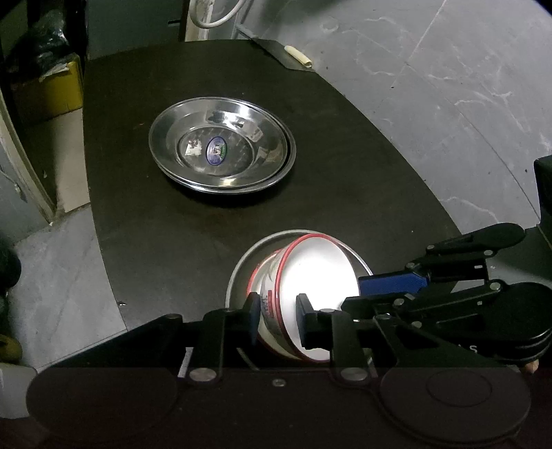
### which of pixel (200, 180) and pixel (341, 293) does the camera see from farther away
Pixel (200, 180).

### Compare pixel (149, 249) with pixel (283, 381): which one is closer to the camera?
Pixel (283, 381).

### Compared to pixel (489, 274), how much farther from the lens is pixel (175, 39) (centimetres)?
75.7cm.

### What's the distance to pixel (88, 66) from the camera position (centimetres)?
32.6cm.

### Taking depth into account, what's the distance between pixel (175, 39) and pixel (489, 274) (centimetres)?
136.0cm.

